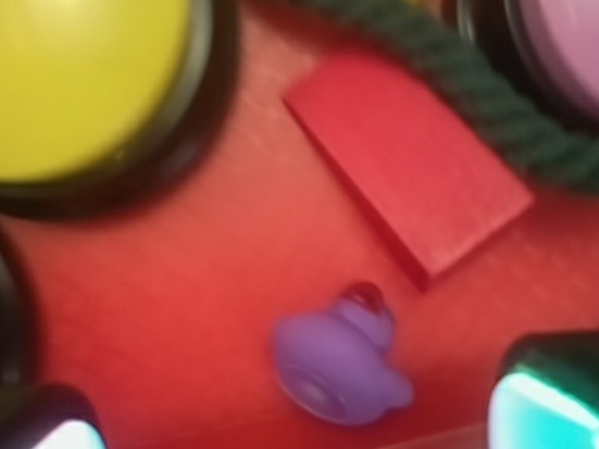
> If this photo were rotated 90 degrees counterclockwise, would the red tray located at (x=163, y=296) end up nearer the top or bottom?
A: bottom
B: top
A
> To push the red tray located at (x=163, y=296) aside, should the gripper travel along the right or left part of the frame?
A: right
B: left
B
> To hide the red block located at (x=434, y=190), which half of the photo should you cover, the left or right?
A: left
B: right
B
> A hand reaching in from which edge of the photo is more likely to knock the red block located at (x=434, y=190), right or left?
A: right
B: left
A
